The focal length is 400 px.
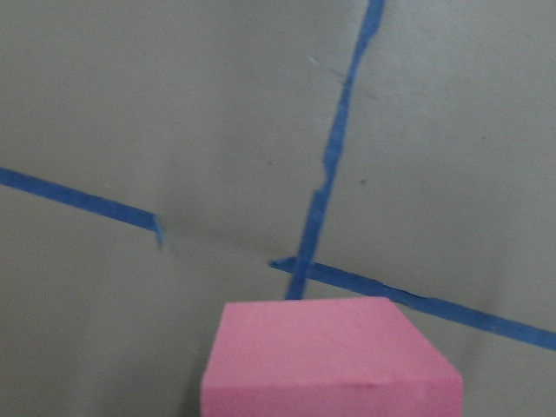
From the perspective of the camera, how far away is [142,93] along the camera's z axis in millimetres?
240

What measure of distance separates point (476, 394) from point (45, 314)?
253 mm

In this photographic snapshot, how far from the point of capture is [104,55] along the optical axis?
0.795ft

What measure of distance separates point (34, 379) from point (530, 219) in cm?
30.3

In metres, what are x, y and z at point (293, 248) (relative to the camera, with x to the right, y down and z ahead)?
(0.008, 0.024, 0.233)

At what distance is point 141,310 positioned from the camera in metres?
0.23

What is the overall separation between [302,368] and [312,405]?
1.1 cm

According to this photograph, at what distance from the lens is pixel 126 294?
0.23 meters

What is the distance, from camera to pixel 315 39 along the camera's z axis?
238mm

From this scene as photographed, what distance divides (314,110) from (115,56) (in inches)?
4.90

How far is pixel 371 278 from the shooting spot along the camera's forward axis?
0.23m

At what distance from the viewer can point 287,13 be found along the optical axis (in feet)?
0.79

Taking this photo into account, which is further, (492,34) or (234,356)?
(492,34)

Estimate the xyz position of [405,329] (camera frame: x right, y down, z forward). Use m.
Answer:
(0.050, 0.048, 0.158)

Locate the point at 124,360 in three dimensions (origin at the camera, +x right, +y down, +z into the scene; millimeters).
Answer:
(-90, 90, 234)

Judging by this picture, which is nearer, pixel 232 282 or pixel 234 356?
pixel 234 356

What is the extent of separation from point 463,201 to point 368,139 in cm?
6.5

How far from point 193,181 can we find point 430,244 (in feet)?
0.47

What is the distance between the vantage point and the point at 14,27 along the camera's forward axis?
24.5cm

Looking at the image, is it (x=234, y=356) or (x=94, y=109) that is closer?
(x=234, y=356)

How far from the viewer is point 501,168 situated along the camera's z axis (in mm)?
232
